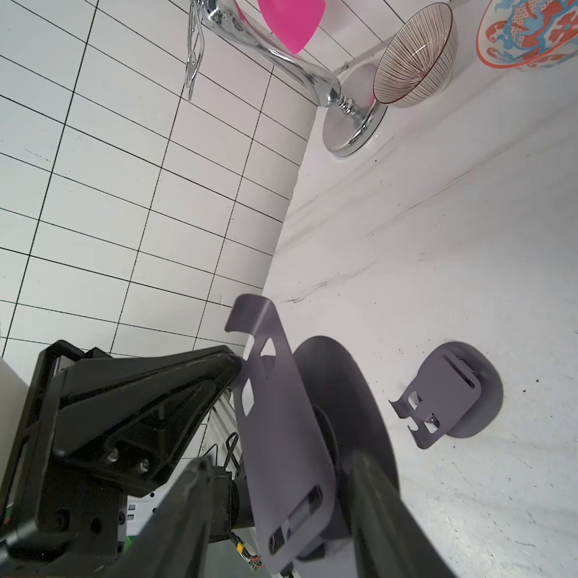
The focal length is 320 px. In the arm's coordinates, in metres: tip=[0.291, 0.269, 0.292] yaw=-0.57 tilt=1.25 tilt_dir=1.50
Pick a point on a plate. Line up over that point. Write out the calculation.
Plate: pixel (282, 425)
Spot straight below the gripper: (318, 475)
Error right in the image: about -0.020 m
Error up in the image: about 0.016 m
Image right, in the arm's axes = (cos(yaw), sin(yaw)) = (cos(-0.57), sin(-0.57)) = (0.842, -0.540)
Image up, in the arm's axes = (-sin(yaw), cos(yaw)) = (0.540, 0.842)
Move = error right * image right + error up * image up = -0.020 * (0.842, -0.540) + 0.016 * (0.540, 0.842) = (-0.008, 0.024) m
New position = tip + move = (0.291, 0.269) + (-0.008, 0.024) = (0.283, 0.293) m
Distance to move = sqrt((-0.008)^2 + 0.024^2) = 0.025 m
Lined up already (within 0.02 m)? 0.025 >= 0.02, so no
